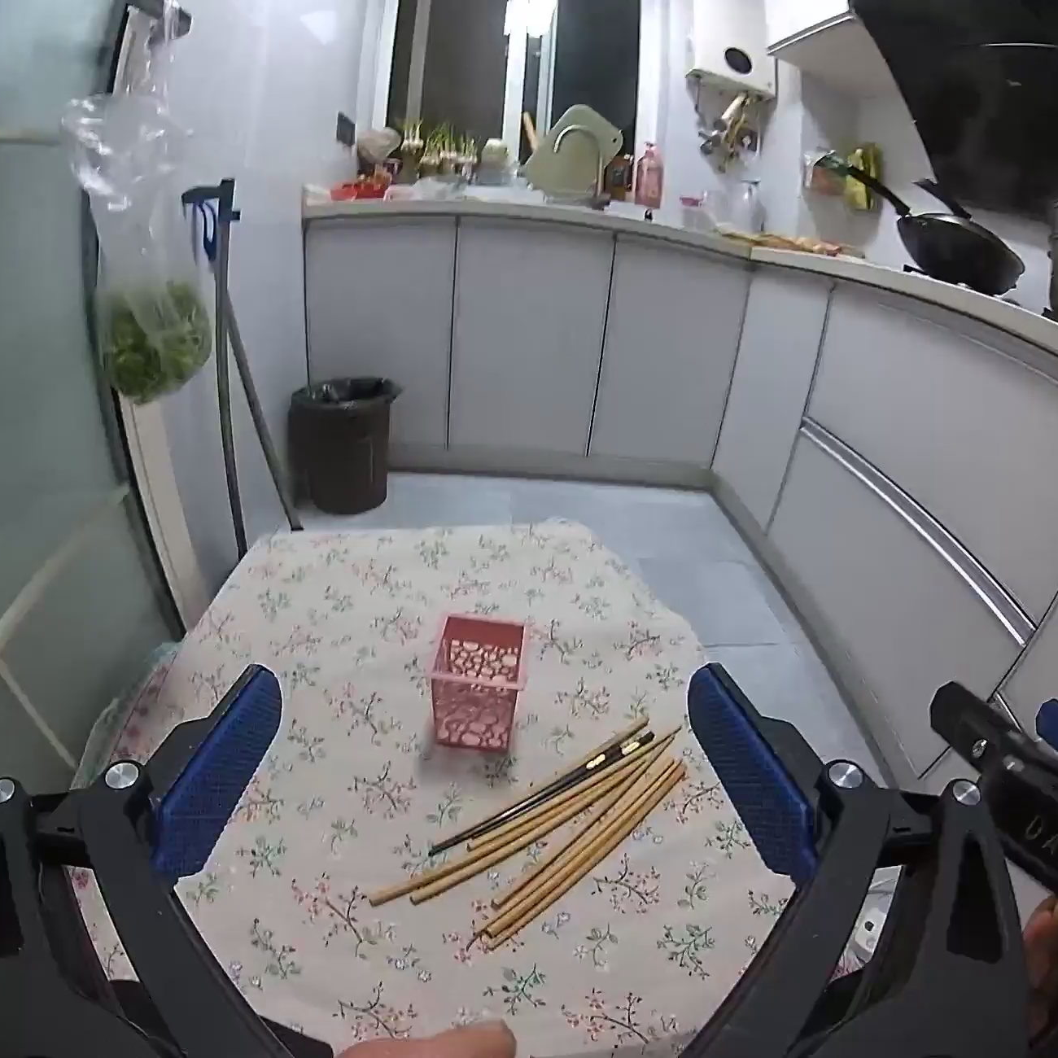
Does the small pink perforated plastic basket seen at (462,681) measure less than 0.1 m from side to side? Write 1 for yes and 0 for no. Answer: 1
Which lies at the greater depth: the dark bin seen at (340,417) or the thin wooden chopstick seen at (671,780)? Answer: dark bin
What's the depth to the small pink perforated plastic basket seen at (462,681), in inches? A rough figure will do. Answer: 15
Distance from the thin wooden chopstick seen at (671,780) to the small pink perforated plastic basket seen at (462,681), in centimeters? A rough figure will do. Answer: 22
